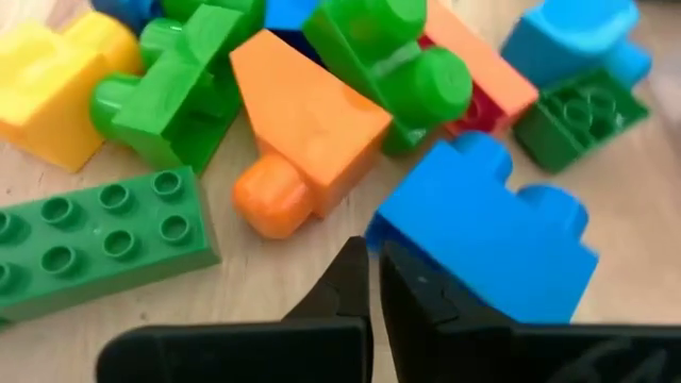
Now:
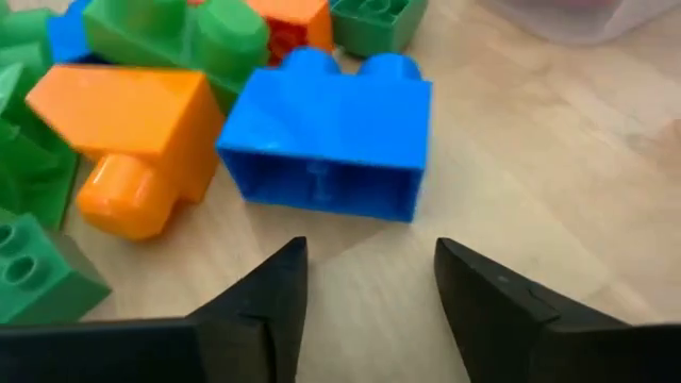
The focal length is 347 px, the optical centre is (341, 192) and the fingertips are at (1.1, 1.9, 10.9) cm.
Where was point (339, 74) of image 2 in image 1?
[507, 184]
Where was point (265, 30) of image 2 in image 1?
[468, 104]
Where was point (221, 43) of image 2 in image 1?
[424, 100]
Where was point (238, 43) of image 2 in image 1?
[438, 107]
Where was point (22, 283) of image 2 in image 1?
[172, 241]
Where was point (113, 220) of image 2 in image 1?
[256, 218]
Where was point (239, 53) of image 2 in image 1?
[433, 115]
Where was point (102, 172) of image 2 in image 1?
[265, 171]
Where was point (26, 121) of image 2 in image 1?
[219, 72]
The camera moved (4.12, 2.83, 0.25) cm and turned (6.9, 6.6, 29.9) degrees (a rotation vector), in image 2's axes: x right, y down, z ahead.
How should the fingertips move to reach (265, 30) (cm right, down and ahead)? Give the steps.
Match in image 1: (468, 104)
Lens distortion: small
Without the rotation = (468, 104) rotated by (-6.9, -6.6, -29.9) degrees = (377, 109)
Disparity in x = 377 − 265 = 112 px
Pixels from centre = 377 − 341 = 36 px
Depth = (focal length × move right − pixels from centre × move ahead) / disparity = (347 × 4.12 − 36 × 0.25) / 112 = (1429.64 − 9) / 112 = 1420.64 / 112 = 12.7 cm
Right of the camera = (x − centre x) × depth / focal length = (265 − 341) × 12.7 / 347 = -2.8 cm
Down from the camera = (y − centre y) × depth / focal length = (30 − 192) × 12.7 / 347 = -5.9 cm
Offset = (right, down, depth) − fingertips = (-2.8, -5.9, 12.7) − (1.1, 1.9, 10.9) = (-3.9, -7.8, 1.8) cm
Is that point where the fingertips would close? no
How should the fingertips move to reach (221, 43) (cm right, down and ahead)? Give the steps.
Match in image 1: (424, 100)
Lens distortion: small
Without the rotation = (424, 100) rotated by (-6.9, -6.6, -29.9) degrees = (339, 125)
Disparity in x = 339 − 221 = 118 px
Pixels from centre = 339 − 341 = -2 px
Depth = (focal length × move right − pixels from centre × move ahead) / disparity = (347 × 4.12 − (-2) × 0.25) / 118 = (1429.64 − (-0.5)) / 118 = 1430.14 / 118 = 12.1 cm
Right of the camera = (x − centre x) × depth / focal length = (221 − 341) × 12.1 / 347 = -4.2 cm
Down from the camera = (y − centre y) × depth / focal length = (43 − 192) × 12.1 / 347 = -5.2 cm
Offset = (right, down, depth) − fingertips = (-4.2, -5.2, 12.1) − (1.1, 1.9, 10.9) = (-5.3, -7.1, 1.2) cm
Is that point where the fingertips would close? no
